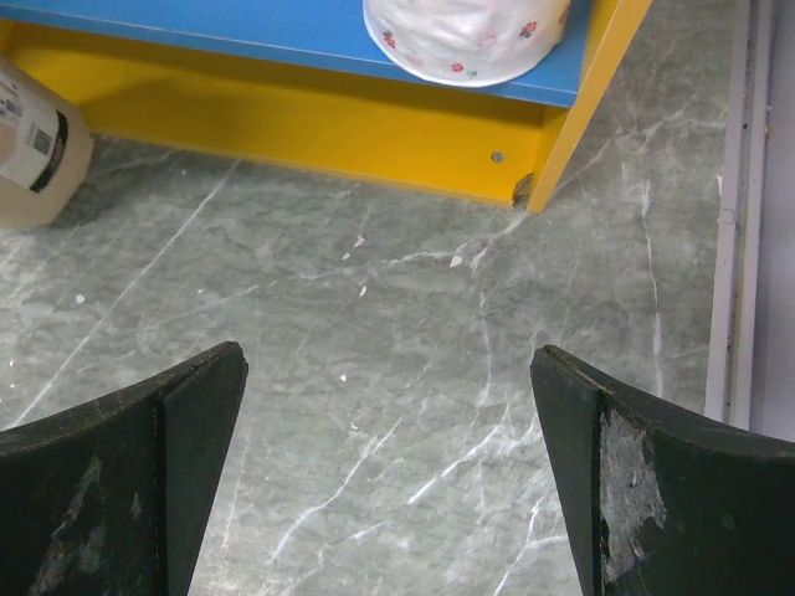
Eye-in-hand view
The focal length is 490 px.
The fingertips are 21.3 cm off the floor.
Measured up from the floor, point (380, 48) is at 14.4 cm.
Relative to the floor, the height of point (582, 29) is 14.5 cm.
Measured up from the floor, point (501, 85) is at 14.3 cm.
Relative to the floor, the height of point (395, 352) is 0.0 cm.
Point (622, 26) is 18.7 cm above the floor.
